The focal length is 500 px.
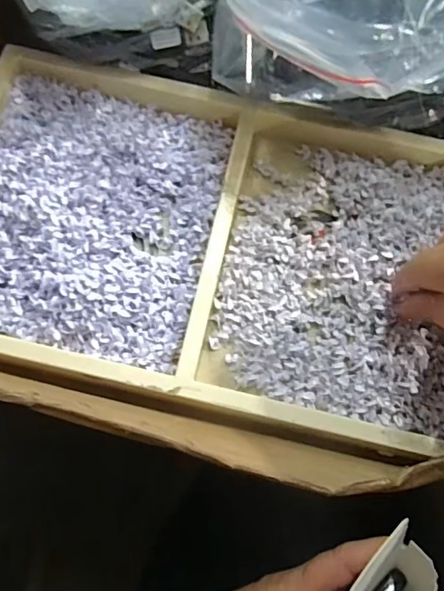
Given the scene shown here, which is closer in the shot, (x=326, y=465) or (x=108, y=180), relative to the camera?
(x=326, y=465)

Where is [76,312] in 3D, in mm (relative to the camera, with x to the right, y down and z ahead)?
(-80, 9, 269)

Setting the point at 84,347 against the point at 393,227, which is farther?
the point at 393,227

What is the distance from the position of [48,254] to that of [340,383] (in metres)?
0.179

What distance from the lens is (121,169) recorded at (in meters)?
0.308

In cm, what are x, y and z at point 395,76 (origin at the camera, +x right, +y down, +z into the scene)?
(8.3, -10.4, 25.1)

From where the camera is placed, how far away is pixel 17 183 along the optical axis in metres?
0.293

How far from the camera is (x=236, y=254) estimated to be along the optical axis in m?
0.304

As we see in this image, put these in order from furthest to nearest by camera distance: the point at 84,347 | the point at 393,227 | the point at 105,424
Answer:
the point at 393,227 → the point at 84,347 → the point at 105,424

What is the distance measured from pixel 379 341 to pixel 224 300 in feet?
0.302

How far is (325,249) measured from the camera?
0.309 m

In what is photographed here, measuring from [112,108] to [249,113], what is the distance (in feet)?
0.291

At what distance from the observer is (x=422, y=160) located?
0.331 m

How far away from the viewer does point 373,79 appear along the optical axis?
0.834 ft

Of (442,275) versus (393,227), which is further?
(393,227)

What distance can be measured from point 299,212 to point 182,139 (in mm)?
88

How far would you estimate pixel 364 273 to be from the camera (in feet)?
0.993

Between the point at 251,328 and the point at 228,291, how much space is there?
2.6cm

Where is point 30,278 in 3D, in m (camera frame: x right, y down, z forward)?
(-0.107, -0.009, 0.275)

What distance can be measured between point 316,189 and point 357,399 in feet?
0.445

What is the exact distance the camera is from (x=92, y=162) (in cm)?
29.9

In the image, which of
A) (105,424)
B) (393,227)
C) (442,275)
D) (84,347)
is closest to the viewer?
(442,275)

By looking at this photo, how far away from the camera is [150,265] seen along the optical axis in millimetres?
296
